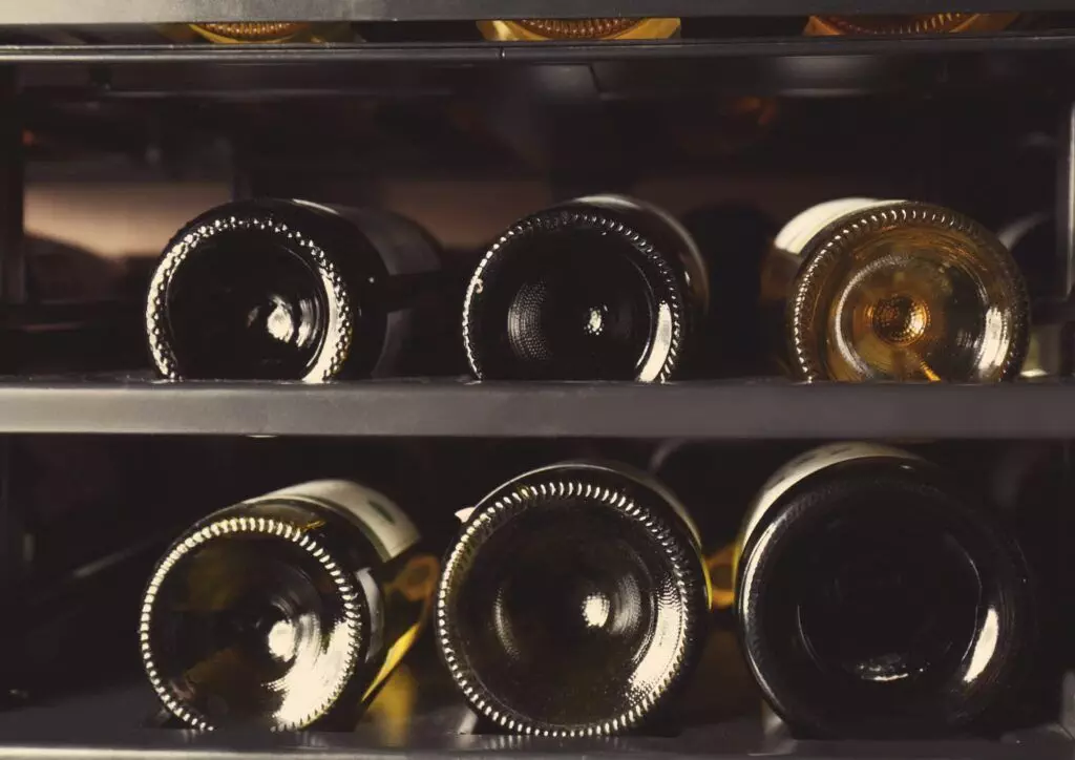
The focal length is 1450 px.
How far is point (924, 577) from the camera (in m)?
0.457
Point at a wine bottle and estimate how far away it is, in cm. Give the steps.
Position in the image: (285, 610)
Endpoints: (149, 676), (416, 543)
Apparent size = √((416 - 149)² + (676 - 543)²) = 298 px
Real size ≈ 9.5 cm
Distance = focal length · real size / apparent size = 1450 · 9.5 / 298 = 46.2 cm
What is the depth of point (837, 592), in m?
0.459
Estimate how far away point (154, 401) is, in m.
0.426
